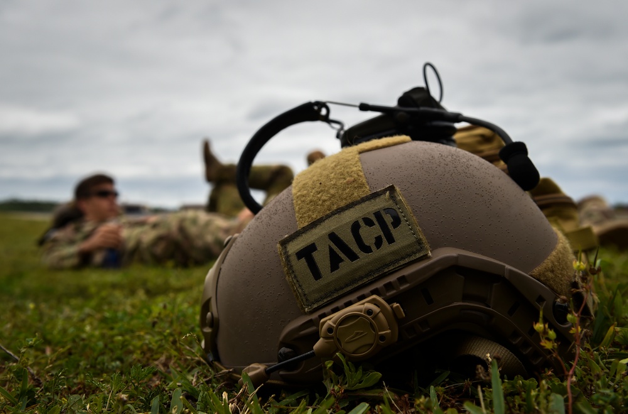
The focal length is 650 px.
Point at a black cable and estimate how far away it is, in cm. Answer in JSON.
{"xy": [290, 362], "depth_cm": 45.7}
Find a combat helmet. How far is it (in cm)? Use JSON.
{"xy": [389, 266], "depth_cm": 44.0}
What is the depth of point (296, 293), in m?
0.457
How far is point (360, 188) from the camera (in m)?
0.466
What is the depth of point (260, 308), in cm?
47.6
